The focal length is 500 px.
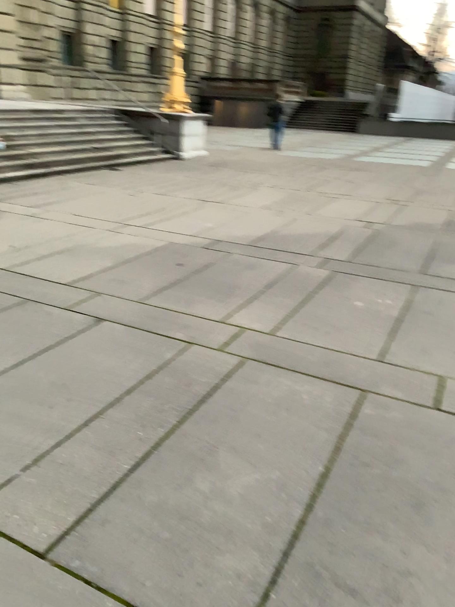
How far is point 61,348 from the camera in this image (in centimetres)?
315

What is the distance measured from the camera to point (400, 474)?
220 cm

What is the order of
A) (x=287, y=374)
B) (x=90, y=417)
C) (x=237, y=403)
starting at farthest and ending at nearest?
(x=287, y=374), (x=237, y=403), (x=90, y=417)

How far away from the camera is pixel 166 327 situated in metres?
3.50

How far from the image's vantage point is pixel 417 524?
1.94 meters

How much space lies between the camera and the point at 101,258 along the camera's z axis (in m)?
4.86

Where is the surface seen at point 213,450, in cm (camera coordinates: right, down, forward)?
(-6, 70, 229)

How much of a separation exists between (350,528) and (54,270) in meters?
3.46

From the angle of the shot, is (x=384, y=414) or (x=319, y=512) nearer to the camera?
(x=319, y=512)

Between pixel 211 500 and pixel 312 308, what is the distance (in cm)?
219

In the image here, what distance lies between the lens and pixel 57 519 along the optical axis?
1.87m

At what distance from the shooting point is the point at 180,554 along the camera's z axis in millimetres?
1758

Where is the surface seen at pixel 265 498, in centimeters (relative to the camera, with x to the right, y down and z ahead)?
(16, 81, 203)

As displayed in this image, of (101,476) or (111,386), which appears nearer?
(101,476)

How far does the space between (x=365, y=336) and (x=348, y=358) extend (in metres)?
0.37

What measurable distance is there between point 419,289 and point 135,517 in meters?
3.39

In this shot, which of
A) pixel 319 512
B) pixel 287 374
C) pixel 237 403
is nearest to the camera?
pixel 319 512

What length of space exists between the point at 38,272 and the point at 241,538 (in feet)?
10.8

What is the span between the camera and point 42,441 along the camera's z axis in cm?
230

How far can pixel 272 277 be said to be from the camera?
456 cm

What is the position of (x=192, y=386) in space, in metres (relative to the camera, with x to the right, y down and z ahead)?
(-0.19, 0.50, 2.80)

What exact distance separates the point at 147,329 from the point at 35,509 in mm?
1663
